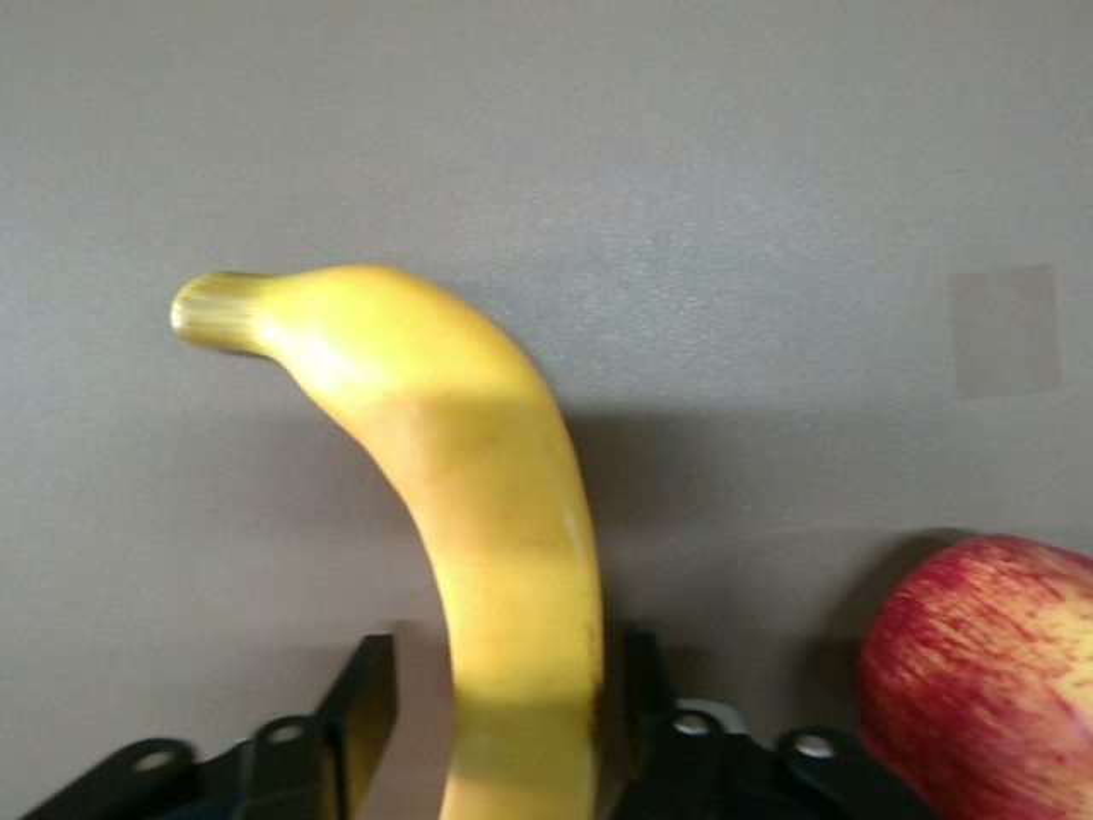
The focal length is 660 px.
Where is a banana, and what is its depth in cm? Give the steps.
Pixel: (422, 380)
Edge pixels: (313, 271), (595, 788)
Size in the image = √((595 − 313)² + (788 − 271)²) = 589 px
Actual size ≈ 12.3 cm
Distance = focal length × actual size ÷ size in the image = 660 × 12.3 ÷ 589 = 13.8 cm
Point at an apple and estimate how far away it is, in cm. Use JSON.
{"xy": [977, 650], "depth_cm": 11.6}
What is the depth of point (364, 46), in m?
0.152
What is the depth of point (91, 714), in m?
0.167
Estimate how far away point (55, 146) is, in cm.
15.8
